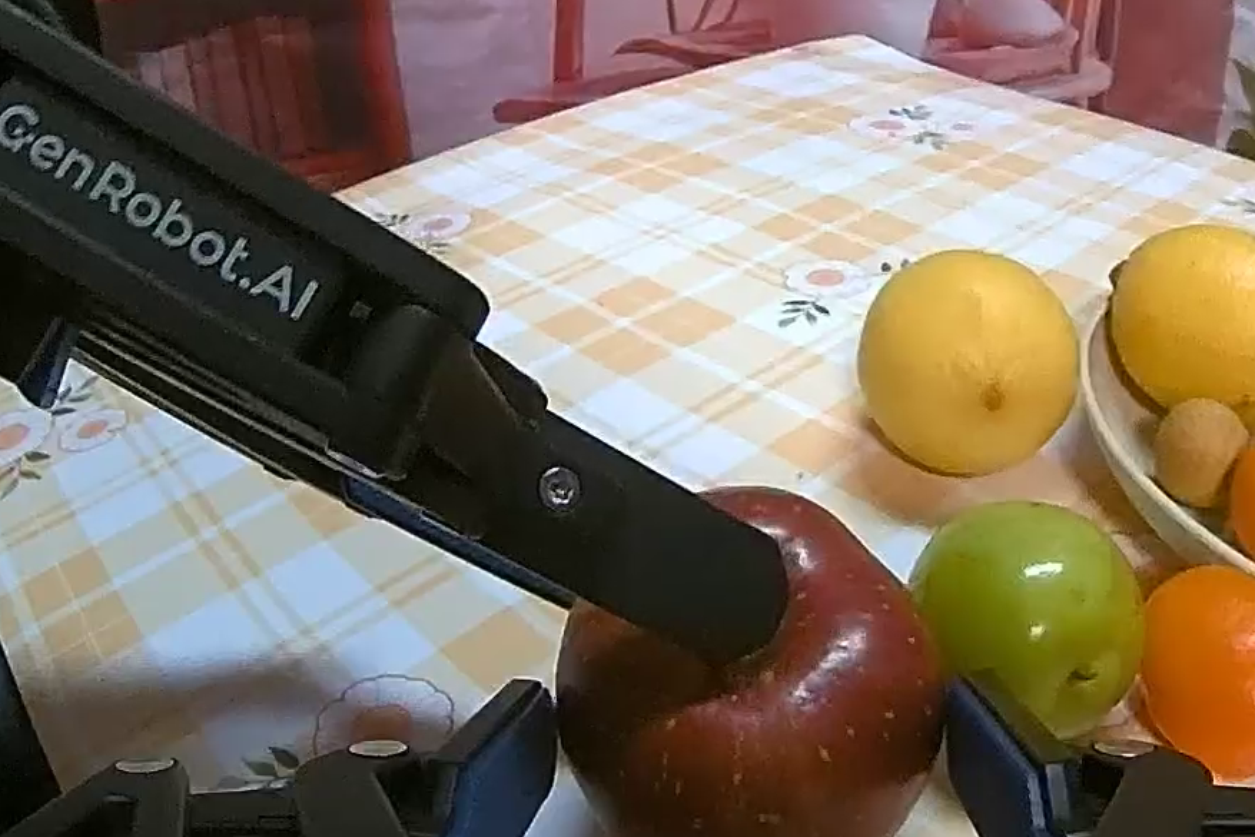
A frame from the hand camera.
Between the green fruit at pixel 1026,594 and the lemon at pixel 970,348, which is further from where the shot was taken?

The lemon.

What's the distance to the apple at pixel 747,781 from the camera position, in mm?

124mm.

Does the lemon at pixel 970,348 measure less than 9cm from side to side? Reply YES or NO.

YES.

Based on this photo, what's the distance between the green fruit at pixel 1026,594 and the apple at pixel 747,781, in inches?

2.2in.

